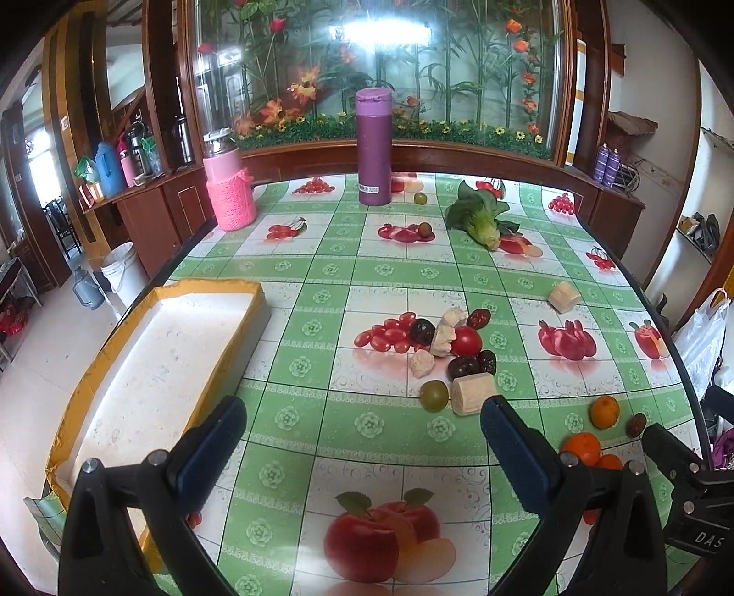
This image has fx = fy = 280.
range to the foam tray located at 152,367	24.9 centimetres.
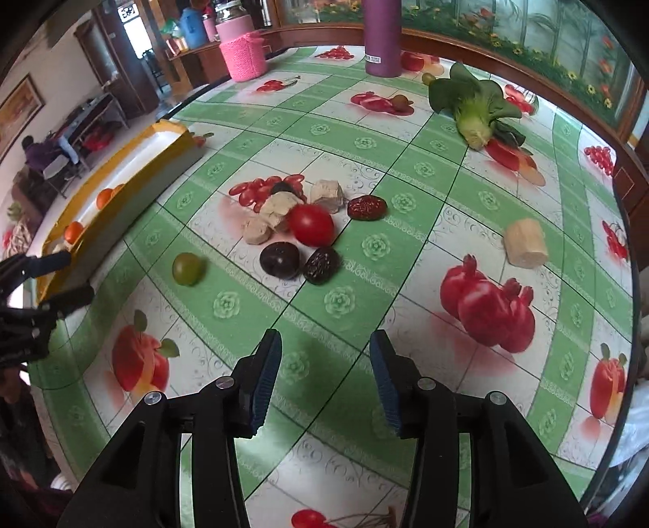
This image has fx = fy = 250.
range to the green fruit located at 187,267	17.2 centimetres.
